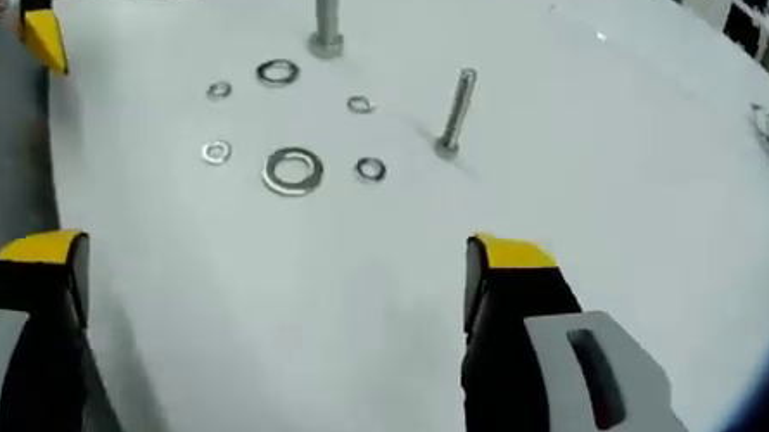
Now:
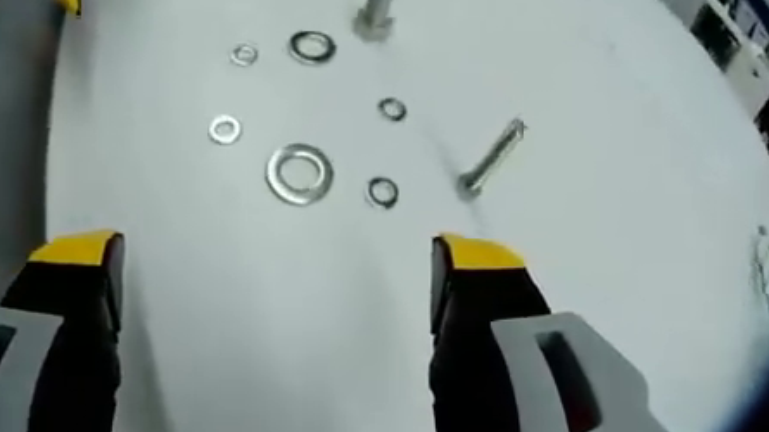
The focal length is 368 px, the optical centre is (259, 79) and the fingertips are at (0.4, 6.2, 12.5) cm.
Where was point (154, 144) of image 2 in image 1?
[153, 175]
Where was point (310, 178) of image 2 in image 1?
[302, 173]
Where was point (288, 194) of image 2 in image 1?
[285, 189]
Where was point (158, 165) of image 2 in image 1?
[160, 191]
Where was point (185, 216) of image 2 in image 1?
[194, 228]
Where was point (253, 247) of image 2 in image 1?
[264, 240]
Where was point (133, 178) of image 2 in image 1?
[139, 207]
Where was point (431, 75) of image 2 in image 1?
[388, 70]
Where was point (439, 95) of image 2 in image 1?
[400, 82]
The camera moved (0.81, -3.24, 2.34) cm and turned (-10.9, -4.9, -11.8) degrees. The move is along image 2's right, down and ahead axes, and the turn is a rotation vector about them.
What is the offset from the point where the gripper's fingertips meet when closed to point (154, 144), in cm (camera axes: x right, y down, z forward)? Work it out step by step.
Same point in image 1: (153, 175)
Lens distortion: small
Without the rotation = (153, 175) rotated by (10.9, 4.9, 11.8) degrees = (179, 83)
Parallax in y = 83 − 144 = -61 px
Pixels from centre = 83 − 79 = 4 px
Depth = (focal length × move down − pixels from centre × move ahead) ÷ parallax = (368 × (-3.24) − 4 × 2.34) ÷ (-61) = (-1192.32 − 9.36) ÷ (-61) = -1201.68 ÷ (-61) = 19.7 cm
Right of the camera ≈ -5.9 cm
Down from the camera ≈ 3.6 cm
Offset = (right, down, depth) − fingertips = (-5.9, 3.6, 19.7) − (0.4, 6.2, 12.5) = (-6.3, -2.6, 7.2) cm
Is that point where the fingertips would close? no
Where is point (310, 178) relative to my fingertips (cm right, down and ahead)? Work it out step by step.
Same point in image 1: (302, 173)
Lens distortion: small
Without the rotation = (302, 173) rotated by (10.9, 4.9, 11.8) degrees = (320, 112)
Parallax in y = 112 − 178 = -66 px
Pixels from centre = 112 − 79 = 33 px
Depth = (focal length × move down − pixels from centre × move ahead) ÷ parallax = (368 × (-3.24) − 33 × 2.34) ÷ (-66) = (-1192.32 − 77.22) ÷ (-66) = -1269.54 ÷ (-66) = 19.2 cm
Right of the camera = (x − centre x) × depth ÷ focal length = (310 − 259) × 19.2 ÷ 368 = 2.7 cm
Down from the camera = (y − centre y) × depth ÷ focal length = (178 − 79) × 19.2 ÷ 368 = 5.2 cm
Offset = (right, down, depth) − fingertips = (2.7, 5.2, 19.2) − (0.4, 6.2, 12.5) = (2.3, -1.0, 6.7) cm
Is that point where the fingertips would close? no
